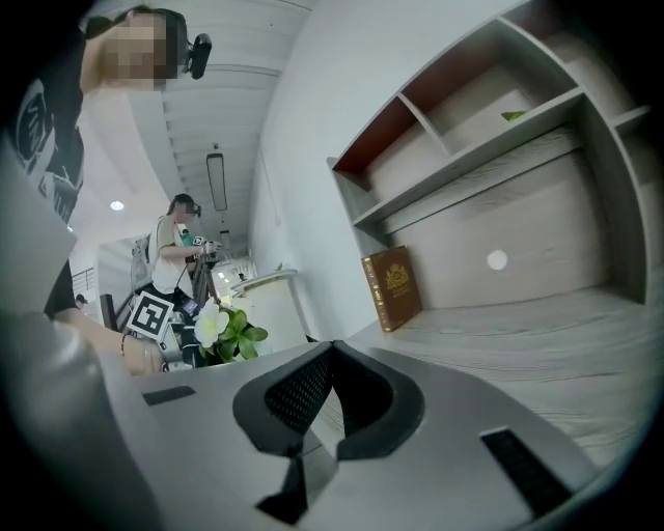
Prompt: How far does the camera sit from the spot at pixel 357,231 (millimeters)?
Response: 473 millimeters

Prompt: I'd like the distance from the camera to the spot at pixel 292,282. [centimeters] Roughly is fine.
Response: 150 centimeters

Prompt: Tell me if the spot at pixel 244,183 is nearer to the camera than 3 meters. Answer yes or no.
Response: Yes

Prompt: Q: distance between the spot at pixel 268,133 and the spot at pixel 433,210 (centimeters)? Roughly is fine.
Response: 179 centimeters

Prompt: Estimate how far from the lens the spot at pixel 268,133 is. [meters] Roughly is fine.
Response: 1.28 meters

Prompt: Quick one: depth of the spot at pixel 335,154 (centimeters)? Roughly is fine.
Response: 64 centimeters

